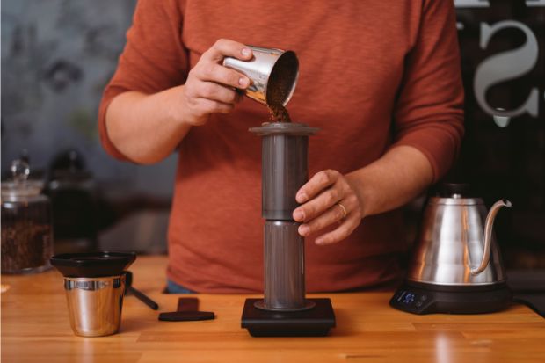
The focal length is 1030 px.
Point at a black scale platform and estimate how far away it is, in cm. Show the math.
Pixel: (289, 320)
Edges: (242, 321), (334, 319)
Apparent size = √((334 - 242)² + (321 - 319)²) = 92 px
Actual size ≈ 12.4 cm
Distance = focal length × actual size / apparent size = 1030 × 12.4 / 92 = 138.8 cm
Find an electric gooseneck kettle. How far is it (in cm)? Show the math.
Pixel: (455, 257)
Edges: (446, 312), (468, 185)
Apparent size = √((468 - 446)² + (312 - 185)²) = 129 px
Actual size ≈ 19.1 cm
Distance = focal length × actual size / apparent size = 1030 × 19.1 / 129 = 152.5 cm
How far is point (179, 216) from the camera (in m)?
1.738
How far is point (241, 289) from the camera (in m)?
1.668
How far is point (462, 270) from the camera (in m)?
1.523
